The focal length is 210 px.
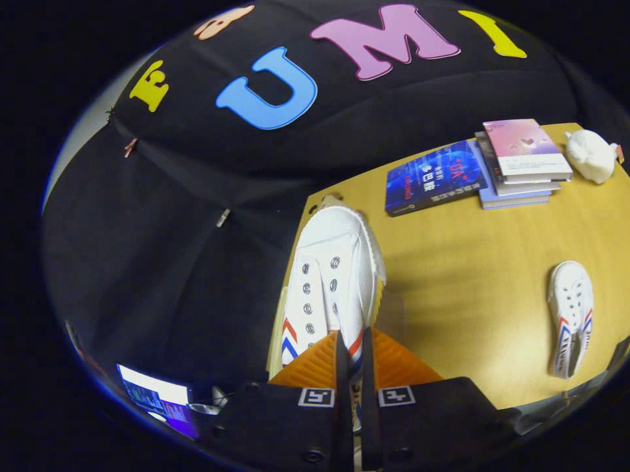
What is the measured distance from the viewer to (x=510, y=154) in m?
0.272

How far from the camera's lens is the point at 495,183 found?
31.0 cm

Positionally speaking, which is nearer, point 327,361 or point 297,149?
point 327,361

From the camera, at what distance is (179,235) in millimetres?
875

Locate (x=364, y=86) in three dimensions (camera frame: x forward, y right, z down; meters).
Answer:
(0.471, 0.113, -0.507)

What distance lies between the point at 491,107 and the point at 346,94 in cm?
46.1

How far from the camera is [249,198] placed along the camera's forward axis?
1038 mm

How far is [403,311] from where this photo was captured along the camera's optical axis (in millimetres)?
383

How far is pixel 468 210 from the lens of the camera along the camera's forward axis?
38.9cm

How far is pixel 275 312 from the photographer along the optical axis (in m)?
0.989

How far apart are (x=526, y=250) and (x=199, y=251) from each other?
45.12 inches

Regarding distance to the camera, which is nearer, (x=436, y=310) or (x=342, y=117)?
(x=436, y=310)

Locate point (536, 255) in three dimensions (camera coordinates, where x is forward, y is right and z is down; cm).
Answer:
(23.0, 39.1, 3.6)

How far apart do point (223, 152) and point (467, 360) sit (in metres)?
1.091

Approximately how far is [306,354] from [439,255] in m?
0.394

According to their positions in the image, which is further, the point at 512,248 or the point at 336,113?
the point at 336,113

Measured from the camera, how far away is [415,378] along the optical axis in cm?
6.9

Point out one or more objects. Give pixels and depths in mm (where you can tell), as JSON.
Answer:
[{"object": "white shoe", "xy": [333, 278], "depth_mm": 155}, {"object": "white figurine", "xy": [590, 156]}]
